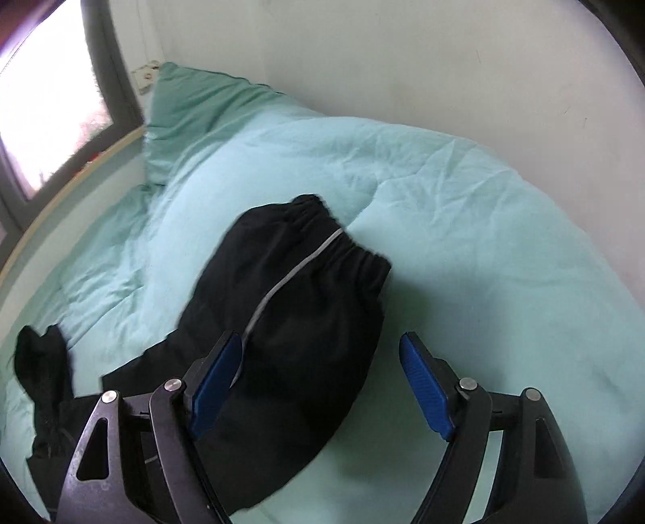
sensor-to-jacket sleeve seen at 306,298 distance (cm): 12.9
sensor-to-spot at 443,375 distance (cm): 7.3
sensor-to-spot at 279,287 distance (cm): 13.1
